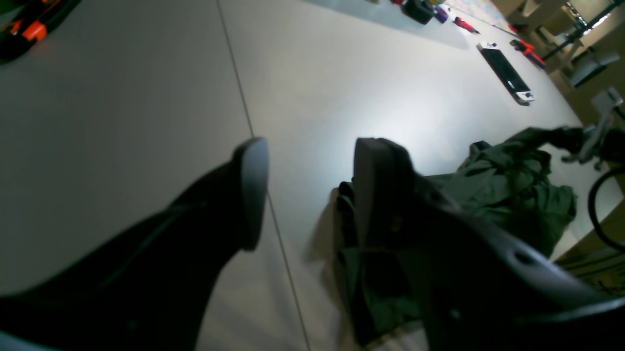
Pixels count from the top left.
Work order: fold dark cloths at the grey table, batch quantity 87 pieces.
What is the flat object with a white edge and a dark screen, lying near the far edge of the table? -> A smartphone
camera to the spot at pixel (56, 178) distance pls
Roughly is fine. Say it as you would aloud. -> Twenty centimetres
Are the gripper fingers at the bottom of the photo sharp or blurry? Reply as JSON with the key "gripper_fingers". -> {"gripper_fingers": "blurry"}
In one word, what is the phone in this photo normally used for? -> Communication
between the spot at pixel (294, 185) and the table at (390, 117) which is further from camera -> The table at (390, 117)
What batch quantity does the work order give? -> 87 pieces
